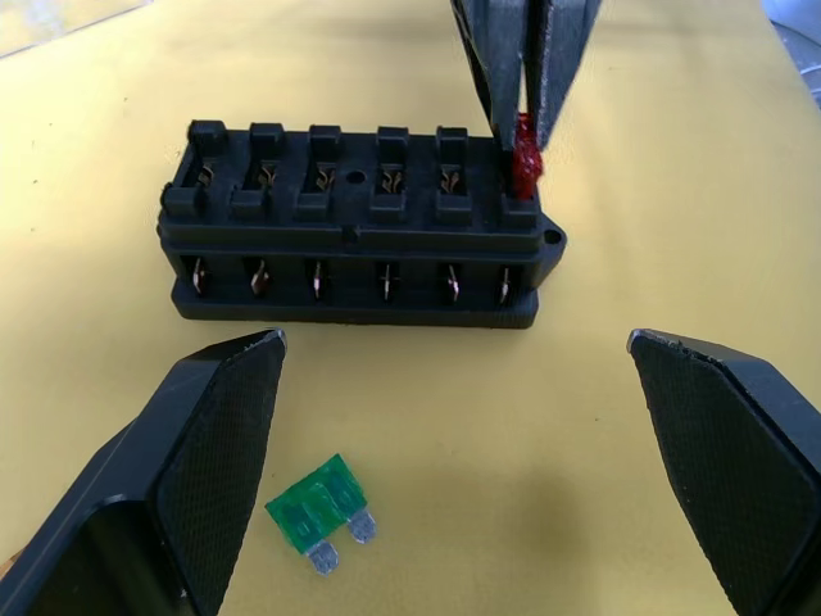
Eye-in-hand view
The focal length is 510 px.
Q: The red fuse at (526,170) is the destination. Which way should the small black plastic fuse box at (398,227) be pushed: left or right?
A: Right
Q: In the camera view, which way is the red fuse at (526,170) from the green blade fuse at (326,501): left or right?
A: Right
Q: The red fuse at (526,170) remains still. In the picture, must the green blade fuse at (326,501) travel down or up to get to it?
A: Up
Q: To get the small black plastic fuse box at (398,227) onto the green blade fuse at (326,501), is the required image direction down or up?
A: Down
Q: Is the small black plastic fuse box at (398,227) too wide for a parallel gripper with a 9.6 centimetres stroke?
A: No
